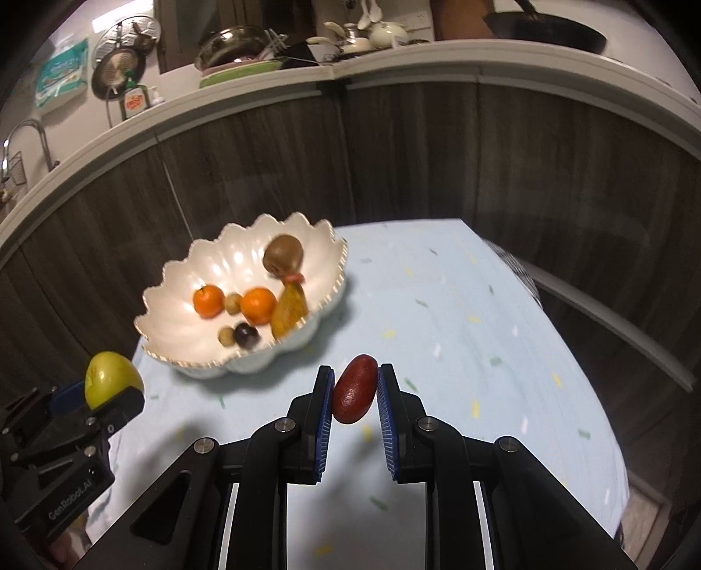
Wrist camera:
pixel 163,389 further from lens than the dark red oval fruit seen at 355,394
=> yes
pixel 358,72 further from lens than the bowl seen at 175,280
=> yes
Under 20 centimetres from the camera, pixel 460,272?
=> no
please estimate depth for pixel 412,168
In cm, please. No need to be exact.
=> Along the camera's viewing axis, pixel 412,168 is 51 centimetres out.
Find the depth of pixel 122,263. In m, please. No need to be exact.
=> Pixel 122,263 has a depth from the camera of 0.41 metres.
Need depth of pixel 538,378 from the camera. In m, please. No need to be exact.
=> The distance between the lens and pixel 538,378 is 0.21 metres.
